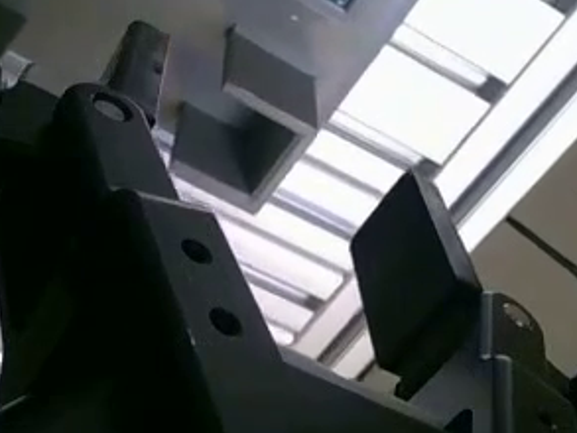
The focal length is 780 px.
| line length the spot at 365,60 to the spot at 54,130 (cm) | 18 |
| the spot at 483,170 depth estimate (cm) | 30 |
| distance between the spot at 203,284 and the spot at 316,315 (cm) | 27 |
| the spot at 365,60 vs the spot at 255,398 farther | spot at 365,60 |
